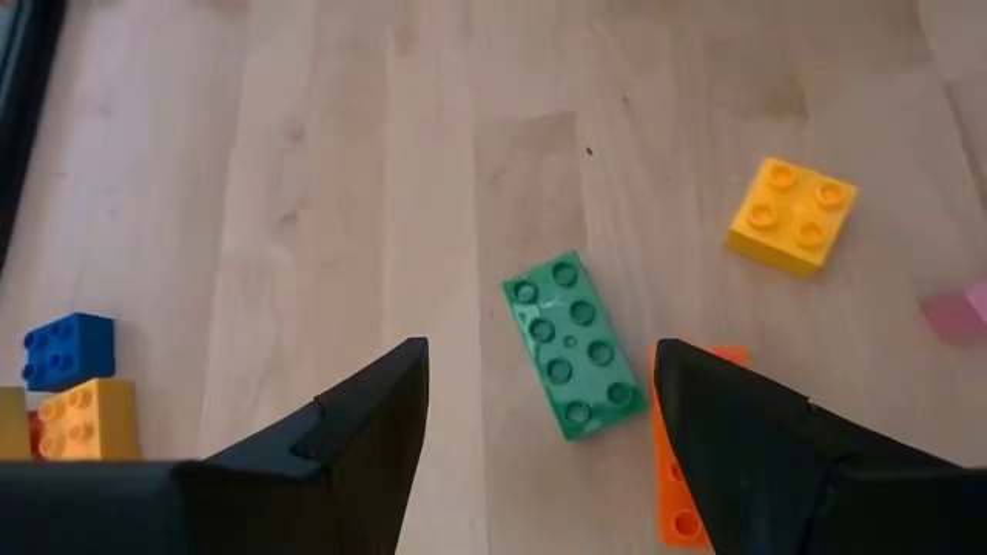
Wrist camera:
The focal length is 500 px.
[request] need width of the small green studded plastic brick seen at 594,393
(in mm) Format: JSON
[reply] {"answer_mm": 31}
[request] How far is the small green studded plastic brick seen at 594,393 from where the picture was taken, in mm? Format: JSON
[reply] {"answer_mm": 176}
[request] The small green studded plastic brick seen at 594,393, length end to end, in mm? Format: JSON
[reply] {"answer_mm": 63}
